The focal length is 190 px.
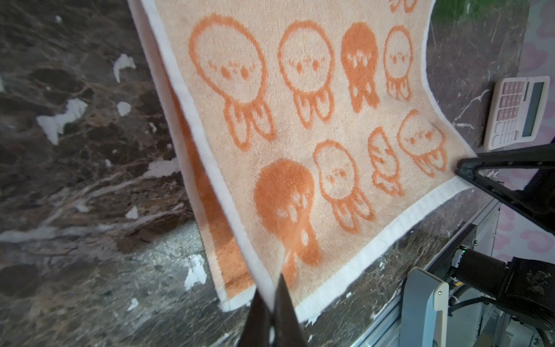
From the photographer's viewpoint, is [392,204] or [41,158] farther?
[392,204]

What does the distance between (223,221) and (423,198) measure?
17.4 centimetres

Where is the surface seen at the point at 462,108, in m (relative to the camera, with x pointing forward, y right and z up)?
(0.299, 0.297, 0.092)

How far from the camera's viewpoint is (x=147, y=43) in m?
0.096

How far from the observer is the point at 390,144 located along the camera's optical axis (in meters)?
0.177

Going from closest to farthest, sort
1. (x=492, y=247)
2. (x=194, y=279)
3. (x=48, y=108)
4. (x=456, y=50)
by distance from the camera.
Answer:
(x=48, y=108) → (x=194, y=279) → (x=456, y=50) → (x=492, y=247)

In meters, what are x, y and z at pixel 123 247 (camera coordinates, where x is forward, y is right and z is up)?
(0.107, -0.080, -0.038)

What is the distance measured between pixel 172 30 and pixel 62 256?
0.384ft

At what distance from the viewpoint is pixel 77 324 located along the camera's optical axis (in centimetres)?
10.2

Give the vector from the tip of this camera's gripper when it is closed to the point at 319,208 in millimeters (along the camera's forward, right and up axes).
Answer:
(43, 35, 28)

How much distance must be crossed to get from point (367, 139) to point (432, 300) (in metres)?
0.263

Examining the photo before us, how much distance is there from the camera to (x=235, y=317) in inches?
6.02

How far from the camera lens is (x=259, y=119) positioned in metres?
0.122

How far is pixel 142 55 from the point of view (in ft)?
0.316

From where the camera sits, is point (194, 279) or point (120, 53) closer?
point (120, 53)

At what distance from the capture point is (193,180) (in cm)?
11.8

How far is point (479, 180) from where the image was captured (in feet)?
0.598

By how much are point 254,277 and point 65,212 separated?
0.309 ft

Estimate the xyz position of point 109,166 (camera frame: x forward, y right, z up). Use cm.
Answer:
(9.8, -8.1, 0.3)

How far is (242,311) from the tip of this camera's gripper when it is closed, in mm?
84

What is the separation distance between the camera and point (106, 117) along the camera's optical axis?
94 millimetres

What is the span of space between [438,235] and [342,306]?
247mm

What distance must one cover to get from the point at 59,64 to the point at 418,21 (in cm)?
27.7

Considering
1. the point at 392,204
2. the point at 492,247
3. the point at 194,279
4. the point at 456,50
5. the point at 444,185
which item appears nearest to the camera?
the point at 194,279

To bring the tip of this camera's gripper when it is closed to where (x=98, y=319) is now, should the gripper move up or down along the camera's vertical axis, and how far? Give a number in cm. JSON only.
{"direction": "down", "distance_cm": 2.5}

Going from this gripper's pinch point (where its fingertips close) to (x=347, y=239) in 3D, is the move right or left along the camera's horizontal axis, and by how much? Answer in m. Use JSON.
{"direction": "right", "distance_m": 0.055}
